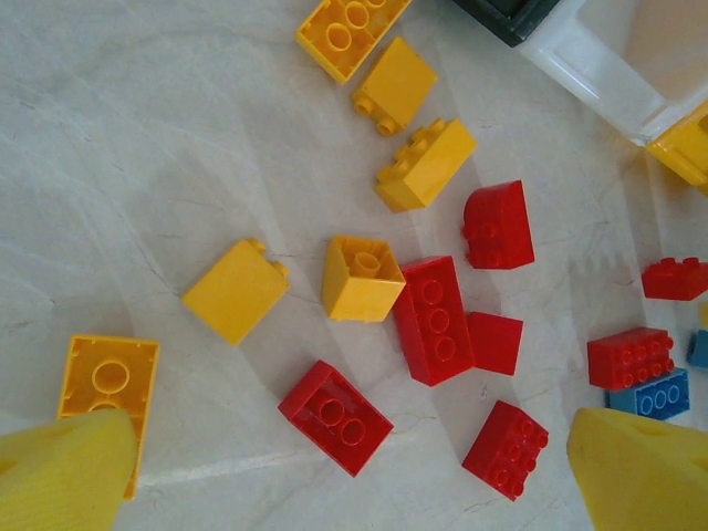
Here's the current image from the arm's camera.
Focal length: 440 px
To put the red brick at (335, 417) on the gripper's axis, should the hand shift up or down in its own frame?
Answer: down
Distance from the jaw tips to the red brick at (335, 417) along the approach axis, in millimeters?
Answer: 87 millimeters
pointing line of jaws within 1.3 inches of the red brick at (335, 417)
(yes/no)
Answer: no
